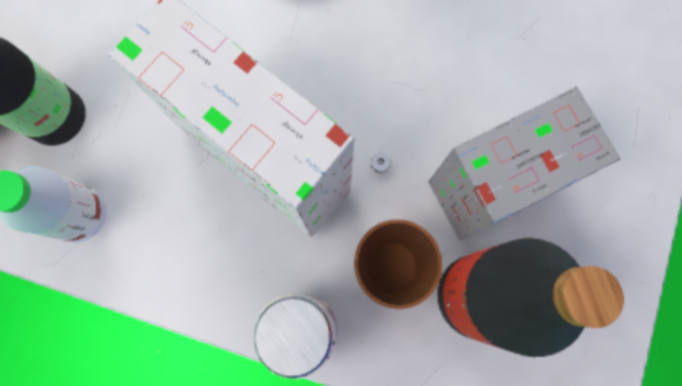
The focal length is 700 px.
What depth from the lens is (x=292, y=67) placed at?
68.3 cm

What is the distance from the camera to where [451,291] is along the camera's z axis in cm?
56.5

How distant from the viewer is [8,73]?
527mm

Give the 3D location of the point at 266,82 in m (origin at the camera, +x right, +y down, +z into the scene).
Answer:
(-0.048, -0.071, 0.446)

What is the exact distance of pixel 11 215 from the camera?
20.96 inches

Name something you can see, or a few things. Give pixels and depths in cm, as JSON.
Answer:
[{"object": "cup", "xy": [398, 263], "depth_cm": 65.2}, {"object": "bottle", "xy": [44, 204], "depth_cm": 54.3}]

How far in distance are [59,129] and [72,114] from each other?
0.018 m

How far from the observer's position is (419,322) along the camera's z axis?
64.9 cm

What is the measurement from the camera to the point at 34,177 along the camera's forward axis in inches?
21.30

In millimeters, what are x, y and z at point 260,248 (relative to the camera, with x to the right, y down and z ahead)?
(-75, 50, 658)

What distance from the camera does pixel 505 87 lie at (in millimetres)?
680

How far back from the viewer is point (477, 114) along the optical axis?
67.6 cm
